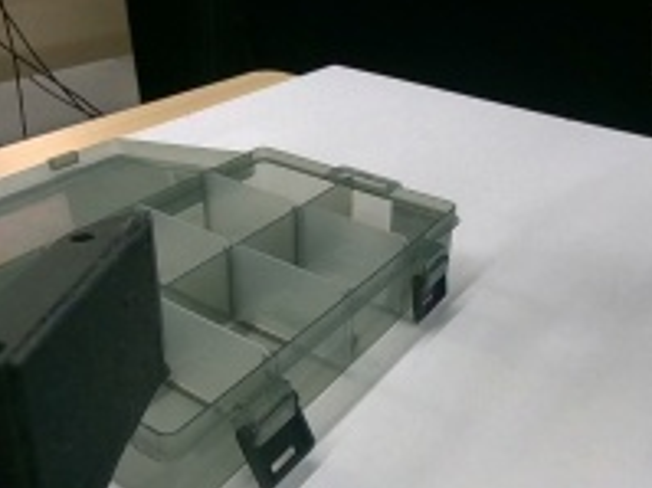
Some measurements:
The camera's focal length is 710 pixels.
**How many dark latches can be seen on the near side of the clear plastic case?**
Two latches

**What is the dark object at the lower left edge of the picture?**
Probably part of the gripper

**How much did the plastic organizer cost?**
The photo doesn't show a price, so I can't tell what it cost.

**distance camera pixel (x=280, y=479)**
Maybe 25.0 cm.

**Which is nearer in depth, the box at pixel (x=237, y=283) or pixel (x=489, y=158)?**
Looks like the box at pixel (x=237, y=283).

